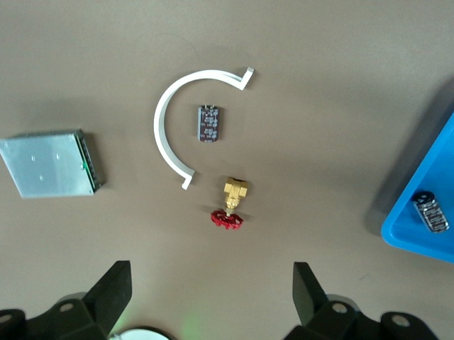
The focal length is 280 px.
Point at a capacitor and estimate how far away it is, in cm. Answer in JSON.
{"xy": [424, 201], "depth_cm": 39.5}
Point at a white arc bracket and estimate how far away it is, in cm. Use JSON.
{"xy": [232, 79], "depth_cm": 34.9}
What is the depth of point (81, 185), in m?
0.42
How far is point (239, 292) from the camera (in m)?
0.54
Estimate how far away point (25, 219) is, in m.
0.51
